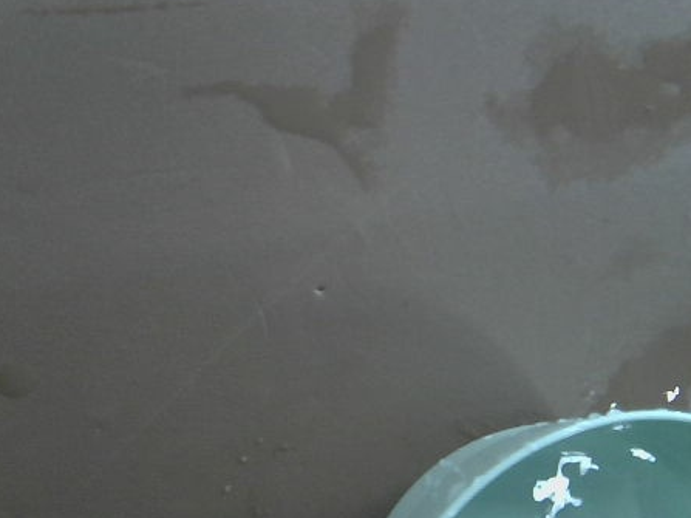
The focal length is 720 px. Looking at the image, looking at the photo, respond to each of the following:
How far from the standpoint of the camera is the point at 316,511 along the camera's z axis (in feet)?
0.627

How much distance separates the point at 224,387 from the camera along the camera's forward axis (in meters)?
0.186

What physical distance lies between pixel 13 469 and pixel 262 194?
3.74 inches

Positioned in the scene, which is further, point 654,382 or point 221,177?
point 654,382

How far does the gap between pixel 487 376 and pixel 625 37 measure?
100mm

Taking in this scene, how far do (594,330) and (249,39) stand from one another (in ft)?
0.402

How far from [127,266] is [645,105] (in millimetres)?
148

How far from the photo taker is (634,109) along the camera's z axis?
0.676 ft

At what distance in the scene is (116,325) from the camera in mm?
181

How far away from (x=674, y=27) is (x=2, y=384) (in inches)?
8.03

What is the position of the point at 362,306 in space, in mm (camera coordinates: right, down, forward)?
(5, 13, 193)

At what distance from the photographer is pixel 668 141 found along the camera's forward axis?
20.8cm

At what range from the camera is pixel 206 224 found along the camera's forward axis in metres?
0.185

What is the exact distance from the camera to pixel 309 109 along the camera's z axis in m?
0.189

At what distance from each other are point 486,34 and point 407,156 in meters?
0.039

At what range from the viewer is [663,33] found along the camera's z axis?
20.7cm

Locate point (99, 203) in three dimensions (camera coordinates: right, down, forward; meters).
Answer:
(-0.062, -0.014, 0.180)

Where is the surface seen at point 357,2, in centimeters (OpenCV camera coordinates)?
(0.3, -6.6, 19.1)

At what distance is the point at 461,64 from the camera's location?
0.197 metres
